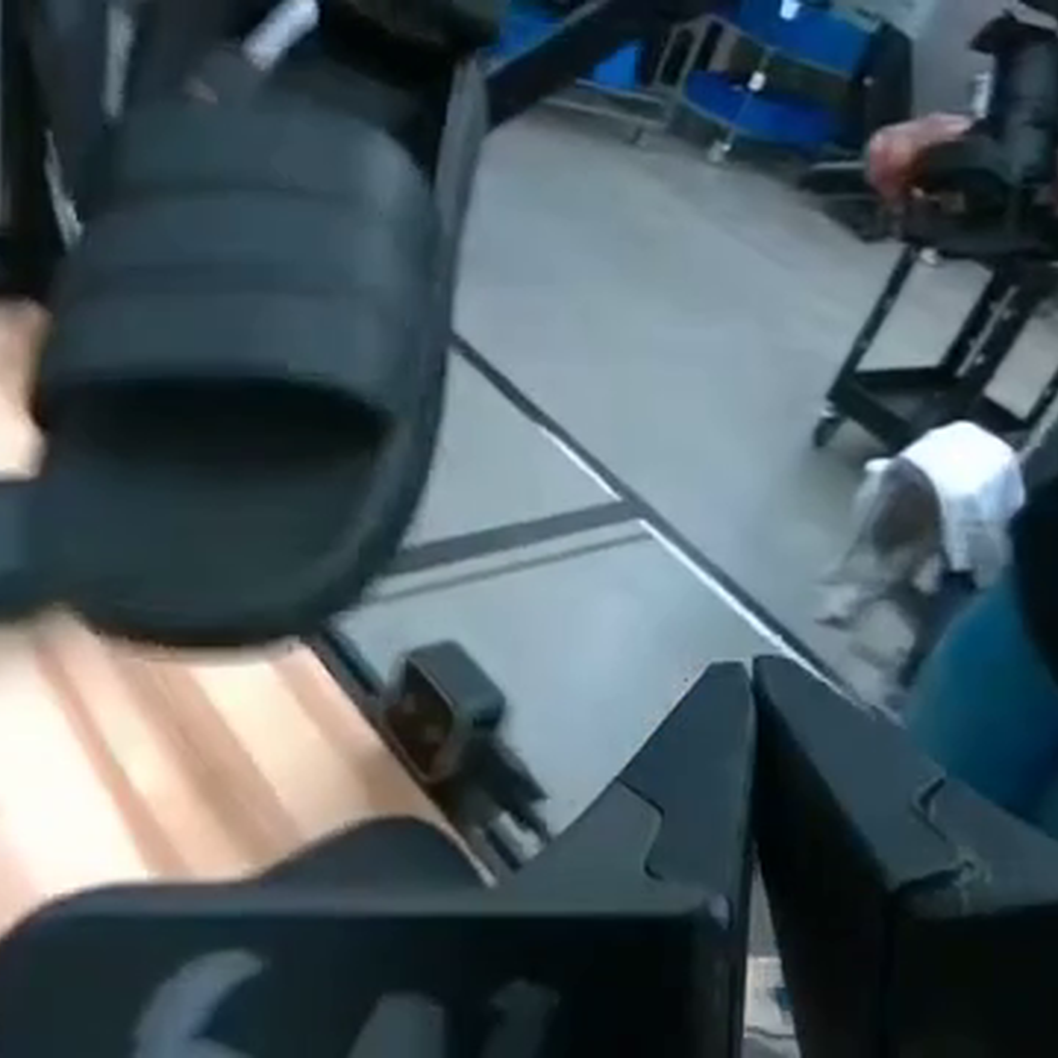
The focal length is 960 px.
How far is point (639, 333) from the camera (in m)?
3.529
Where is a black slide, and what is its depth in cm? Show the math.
Pixel: (236, 392)
Endpoints: (48, 336), (438, 407)
Size in pixels = sqrt((438 - 48)^2 + (407 - 336)^2) = 396 px
Real size ≈ 9.5 cm
Depth = focal length * real size / size in pixels = 960 * 9.5 / 396 = 23.0 cm
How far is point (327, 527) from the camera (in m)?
0.228
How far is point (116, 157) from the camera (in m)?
0.236
